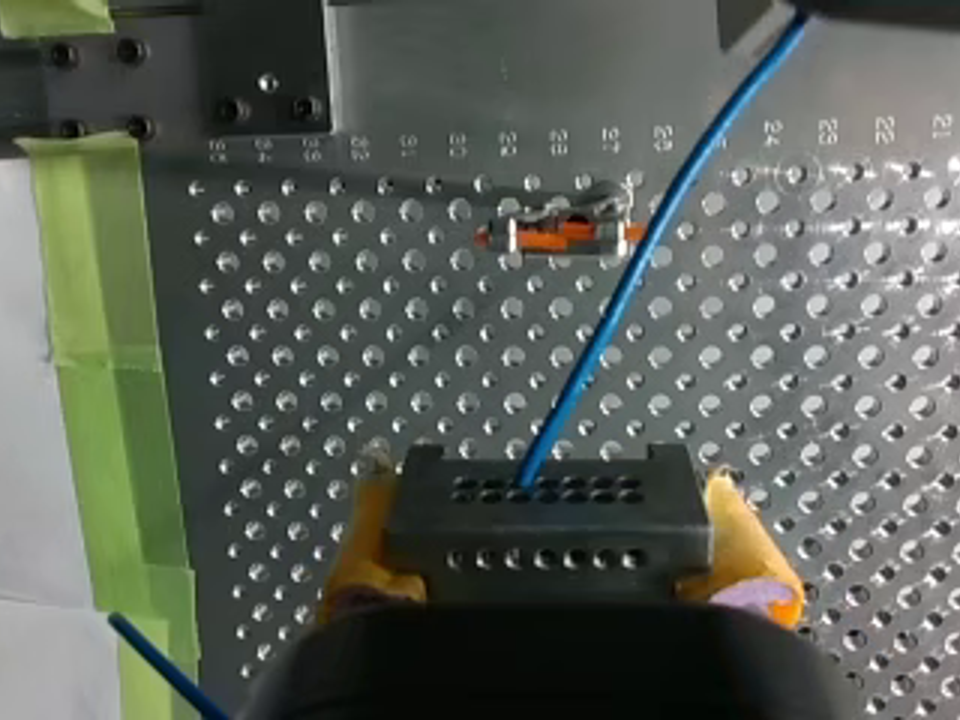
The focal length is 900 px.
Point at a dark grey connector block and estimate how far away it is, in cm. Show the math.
Position in the image: (547, 520)
Endpoints: (388, 523), (709, 523)
Span in the image = 709 − 388 = 321 px
Actual span ≈ 4.1 cm
Distance from the camera = focal length × actual span / span in the image = 900 × 4.1 / 321 = 11.5 cm
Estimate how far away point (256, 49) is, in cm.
35.3
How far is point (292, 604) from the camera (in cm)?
41.1
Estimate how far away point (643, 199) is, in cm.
34.9
